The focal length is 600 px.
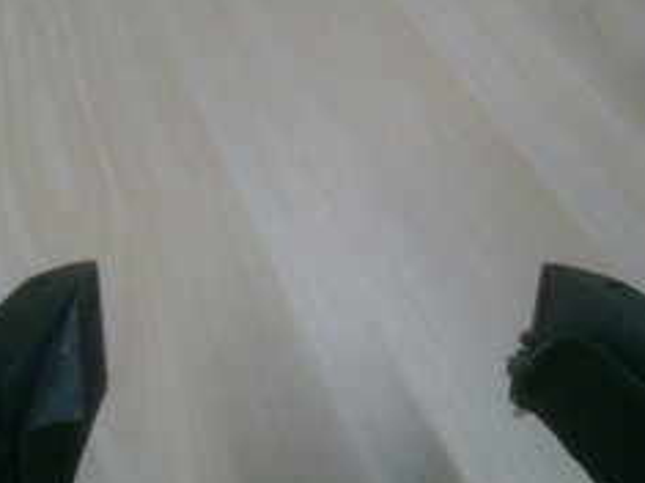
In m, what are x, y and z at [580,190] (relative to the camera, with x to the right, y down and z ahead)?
(0.071, -0.014, 0.175)

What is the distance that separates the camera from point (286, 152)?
0.592ft

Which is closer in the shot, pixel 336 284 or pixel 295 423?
pixel 295 423

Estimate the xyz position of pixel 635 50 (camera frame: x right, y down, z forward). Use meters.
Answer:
(0.101, -0.062, 0.207)

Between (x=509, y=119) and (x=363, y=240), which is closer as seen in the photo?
(x=363, y=240)

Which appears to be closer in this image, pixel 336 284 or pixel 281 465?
pixel 281 465

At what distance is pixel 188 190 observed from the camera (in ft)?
0.562

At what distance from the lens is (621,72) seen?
201 mm

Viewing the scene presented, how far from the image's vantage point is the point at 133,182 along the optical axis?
0.172m

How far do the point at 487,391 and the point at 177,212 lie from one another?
94 millimetres

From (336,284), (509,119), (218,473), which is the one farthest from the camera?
(509,119)

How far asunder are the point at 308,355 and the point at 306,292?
1.7 cm

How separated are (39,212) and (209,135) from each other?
56mm

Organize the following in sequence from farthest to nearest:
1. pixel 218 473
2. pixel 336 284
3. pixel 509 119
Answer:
pixel 509 119, pixel 336 284, pixel 218 473

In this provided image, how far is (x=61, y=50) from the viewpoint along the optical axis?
0.203 meters

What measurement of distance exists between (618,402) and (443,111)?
4.92 inches

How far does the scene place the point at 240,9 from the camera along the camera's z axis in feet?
0.708

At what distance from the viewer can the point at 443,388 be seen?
0.143 m

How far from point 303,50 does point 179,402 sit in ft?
0.411

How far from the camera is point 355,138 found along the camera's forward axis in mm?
184

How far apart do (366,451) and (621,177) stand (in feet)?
0.354

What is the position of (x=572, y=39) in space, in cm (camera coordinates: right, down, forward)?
(8.2, -6.7, 20.9)

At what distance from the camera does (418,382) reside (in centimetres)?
14.3
